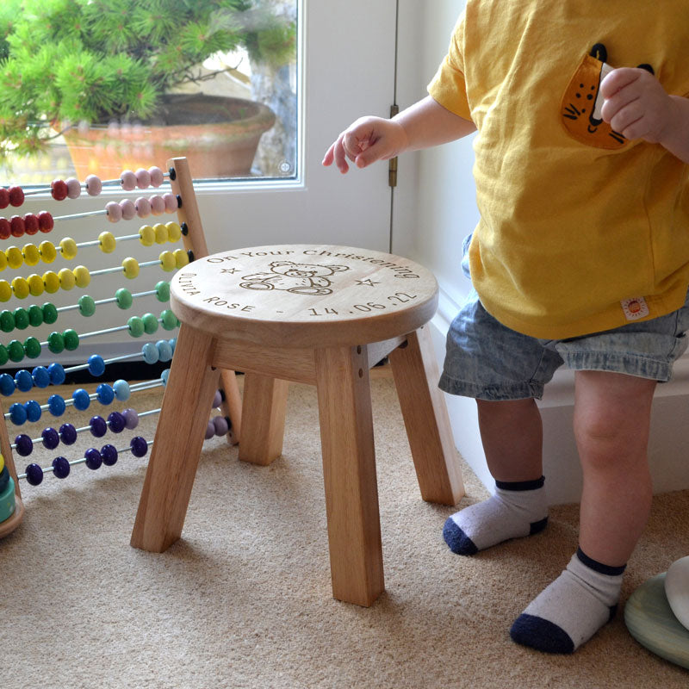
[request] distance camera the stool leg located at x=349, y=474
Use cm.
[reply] 116 centimeters.
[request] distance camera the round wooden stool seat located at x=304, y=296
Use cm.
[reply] 118 centimeters.
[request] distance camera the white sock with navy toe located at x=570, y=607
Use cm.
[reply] 116 centimeters.
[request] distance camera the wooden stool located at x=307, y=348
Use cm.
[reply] 114 centimeters.
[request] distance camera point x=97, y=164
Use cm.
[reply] 162 centimeters.
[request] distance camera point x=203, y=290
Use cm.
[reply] 120 centimeters.
